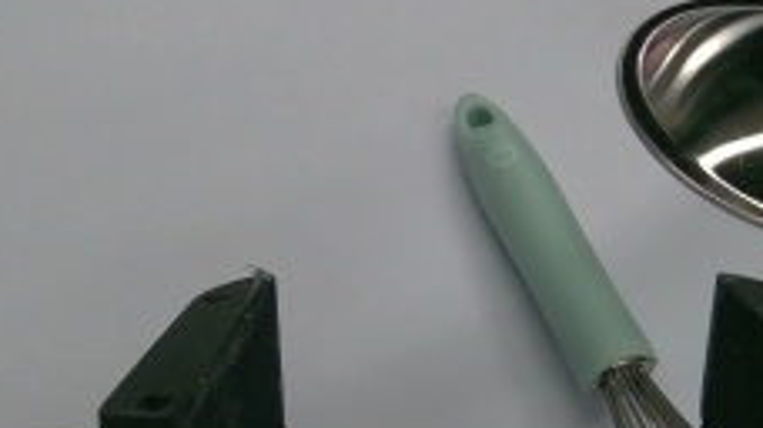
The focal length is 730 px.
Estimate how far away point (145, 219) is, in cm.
24.1
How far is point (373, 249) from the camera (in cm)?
24.1
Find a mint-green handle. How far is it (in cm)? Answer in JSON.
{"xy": [597, 332], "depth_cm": 19.7}
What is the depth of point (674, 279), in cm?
24.4
